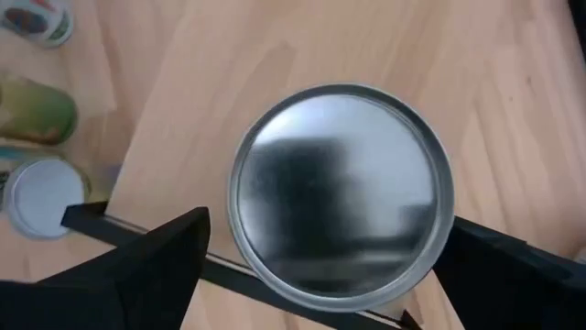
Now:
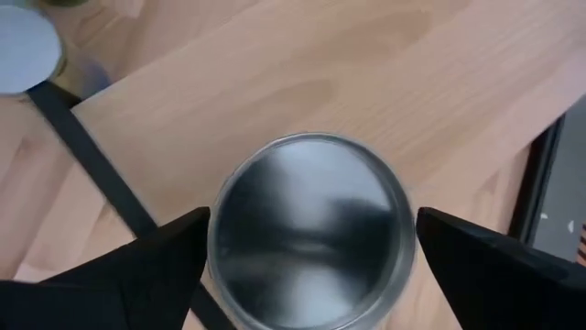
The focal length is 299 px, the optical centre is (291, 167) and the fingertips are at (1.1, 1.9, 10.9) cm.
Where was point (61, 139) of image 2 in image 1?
[107, 243]
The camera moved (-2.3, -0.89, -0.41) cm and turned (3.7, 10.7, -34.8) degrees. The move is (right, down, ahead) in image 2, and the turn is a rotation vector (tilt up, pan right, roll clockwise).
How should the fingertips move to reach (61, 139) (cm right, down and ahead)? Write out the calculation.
In image 1: (107, 243)
Lens distortion: small
Corrected for the turn = (107, 243) rotated by (-3.7, -10.7, 34.8) degrees = (1, 119)
Shift in x = 1 - 61 = -60 px
Pixels from centre = 1 - 291 = -290 px
Depth = (focal length * move right - pixels from centre * move ahead) / shift = (299 * (-2.3) - (-290) * (-0.41)) / (-60) = (-687.7 - 118.9) / (-60) = -806.6 / (-60) = 13.4 cm
Right of the camera = (x - centre x) * depth / focal length = (61 - 291) * 13.4 / 299 = -10.3 cm
Down from the camera = (y - centre y) * depth / focal length = (139 - 167) * 13.4 / 299 = -1.3 cm
Offset = (right, down, depth) - fingertips = (-10.3, -1.3, 13.4) - (1.1, 1.9, 10.9) = (-11.4, -3.2, 2.5) cm
Is that point where the fingertips would close? no
